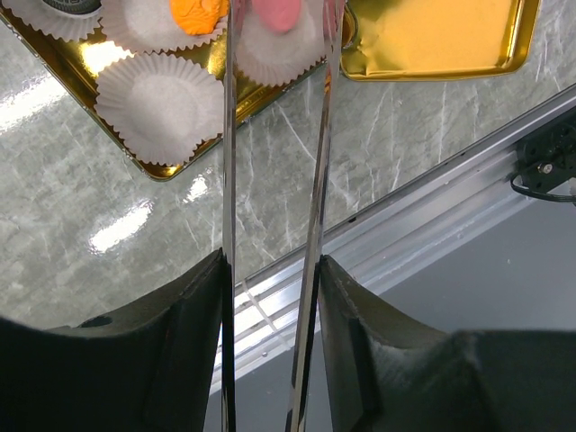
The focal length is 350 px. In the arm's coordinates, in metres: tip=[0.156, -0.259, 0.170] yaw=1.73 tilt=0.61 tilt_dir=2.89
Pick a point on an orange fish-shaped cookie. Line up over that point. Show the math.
Orange fish-shaped cookie: at (196, 17)
Going straight down, the gripper lands at: (231, 180)
Error right in the picture ≈ -0.020 m
Error up in the picture ≈ 0.114 m
Picture right, in the arm's axes = (cos(yaw), sin(yaw)) = (cos(1.73), sin(1.73)) = (-0.159, 0.987)
Picture up, in the arm's axes = (-sin(yaw), cos(yaw)) = (-0.987, -0.159)
Move = error right × picture right + error up × picture up = -0.020 × (-0.159, 0.987) + 0.114 × (-0.987, -0.159) = (-0.109, -0.038) m
Target = tip + move = (0.156, -0.259) + (-0.109, -0.038) = (0.047, -0.297) m
Length of the move = √((-0.109)² + (-0.038)²) = 0.115 m
Lined up before the move (within 0.02 m)? 0.115 ≥ 0.02, so no
